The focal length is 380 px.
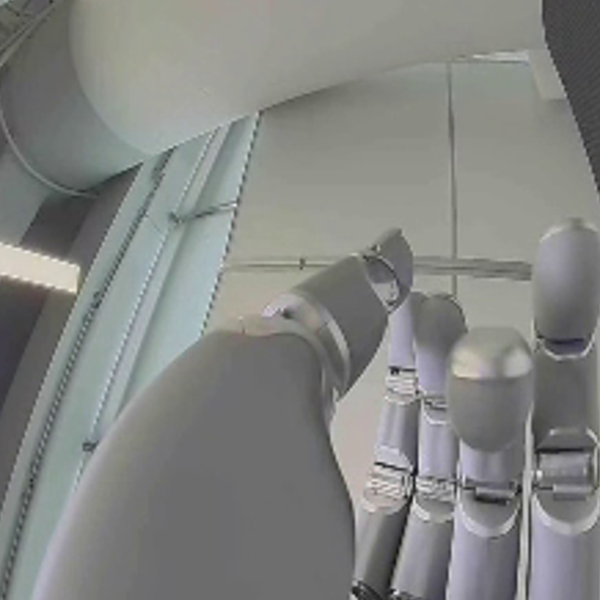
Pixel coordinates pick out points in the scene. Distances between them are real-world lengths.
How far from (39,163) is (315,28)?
1.433 metres

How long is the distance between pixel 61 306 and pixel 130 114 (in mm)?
870

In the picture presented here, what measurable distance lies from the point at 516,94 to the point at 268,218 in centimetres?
113.0

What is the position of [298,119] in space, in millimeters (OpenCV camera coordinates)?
(-10, -687, 1742)

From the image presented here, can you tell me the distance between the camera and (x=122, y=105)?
4.493 ft

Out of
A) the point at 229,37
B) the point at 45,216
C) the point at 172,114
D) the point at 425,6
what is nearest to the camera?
the point at 425,6

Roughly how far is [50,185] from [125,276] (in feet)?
1.856

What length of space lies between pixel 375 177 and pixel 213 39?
28.23 inches

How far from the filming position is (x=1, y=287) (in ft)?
5.307

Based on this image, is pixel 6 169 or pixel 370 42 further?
pixel 6 169

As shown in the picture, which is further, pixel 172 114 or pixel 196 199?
pixel 196 199

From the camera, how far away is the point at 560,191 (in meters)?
1.160

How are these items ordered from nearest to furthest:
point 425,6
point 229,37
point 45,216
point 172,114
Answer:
point 425,6
point 229,37
point 172,114
point 45,216

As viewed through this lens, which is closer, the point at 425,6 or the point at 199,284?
the point at 425,6

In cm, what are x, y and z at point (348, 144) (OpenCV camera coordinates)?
(19.9, -53.3, 156.7)

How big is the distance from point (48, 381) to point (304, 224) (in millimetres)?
1374

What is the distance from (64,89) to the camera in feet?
4.456

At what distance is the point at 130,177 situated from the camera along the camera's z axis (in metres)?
1.755

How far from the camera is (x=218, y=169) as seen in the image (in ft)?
6.754

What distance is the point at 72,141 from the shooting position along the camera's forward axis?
1.512 meters

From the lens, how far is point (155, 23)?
111.6 centimetres

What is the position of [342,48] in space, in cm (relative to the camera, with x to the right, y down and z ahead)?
(11.7, -58.9, 102.3)

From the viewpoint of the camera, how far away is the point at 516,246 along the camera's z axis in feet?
3.769
